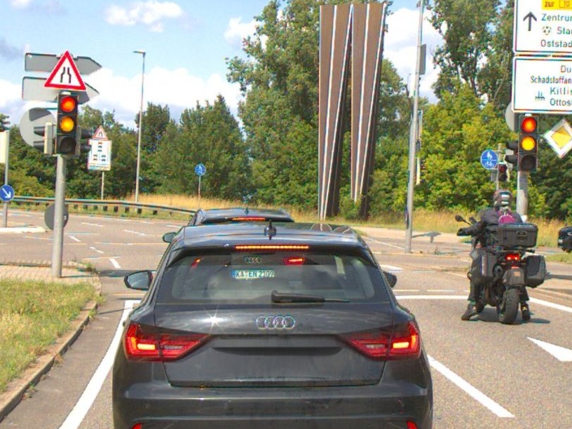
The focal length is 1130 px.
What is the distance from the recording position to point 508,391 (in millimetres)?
9488

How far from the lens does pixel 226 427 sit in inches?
223

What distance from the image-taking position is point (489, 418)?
8.32 meters

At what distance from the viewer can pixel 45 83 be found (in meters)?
21.7

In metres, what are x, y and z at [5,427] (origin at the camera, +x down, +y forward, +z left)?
(1.41, 7.84, 1.94)

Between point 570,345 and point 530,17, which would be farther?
point 530,17

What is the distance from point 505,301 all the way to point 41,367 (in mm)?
6954

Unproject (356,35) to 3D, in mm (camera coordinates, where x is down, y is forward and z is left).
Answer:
(-9723, 64433, -4004)

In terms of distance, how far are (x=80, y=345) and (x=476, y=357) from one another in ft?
14.2

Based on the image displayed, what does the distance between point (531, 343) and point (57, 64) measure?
1220 cm

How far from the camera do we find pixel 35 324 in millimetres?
12674

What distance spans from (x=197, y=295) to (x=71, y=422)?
2616 millimetres

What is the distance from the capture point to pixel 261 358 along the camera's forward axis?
5.77m

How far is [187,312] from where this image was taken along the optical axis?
5.77m

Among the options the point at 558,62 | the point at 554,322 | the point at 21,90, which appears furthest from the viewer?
the point at 558,62

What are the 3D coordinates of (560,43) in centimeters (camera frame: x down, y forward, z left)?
(-340, 2358, -572)

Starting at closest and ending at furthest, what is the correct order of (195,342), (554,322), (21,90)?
(195,342), (554,322), (21,90)

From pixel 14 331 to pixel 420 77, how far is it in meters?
25.0

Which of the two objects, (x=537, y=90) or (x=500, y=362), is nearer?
(x=500, y=362)

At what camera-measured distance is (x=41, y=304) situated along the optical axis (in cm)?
1523

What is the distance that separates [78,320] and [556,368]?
6272 millimetres

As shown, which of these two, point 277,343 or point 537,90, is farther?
point 537,90

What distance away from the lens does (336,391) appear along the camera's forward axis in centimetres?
579
